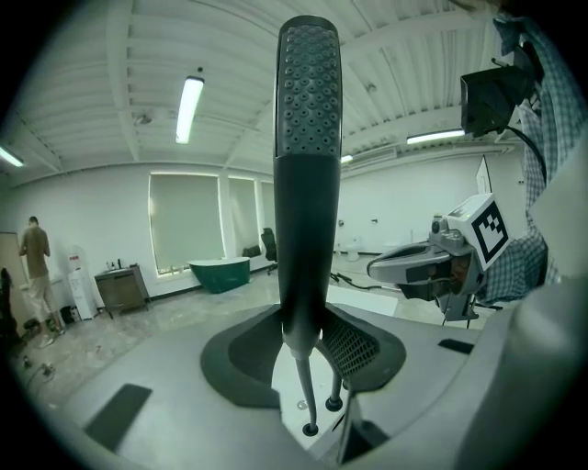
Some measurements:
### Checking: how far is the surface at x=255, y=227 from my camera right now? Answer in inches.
152.2 inches

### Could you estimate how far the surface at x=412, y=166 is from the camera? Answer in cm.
285.6 centimetres

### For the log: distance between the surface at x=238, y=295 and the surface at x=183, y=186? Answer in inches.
106.7 inches

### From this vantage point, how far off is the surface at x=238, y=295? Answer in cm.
241.0 centimetres

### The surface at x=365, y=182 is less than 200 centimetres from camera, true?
Nope

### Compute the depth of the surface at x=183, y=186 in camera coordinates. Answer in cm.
257.4 centimetres

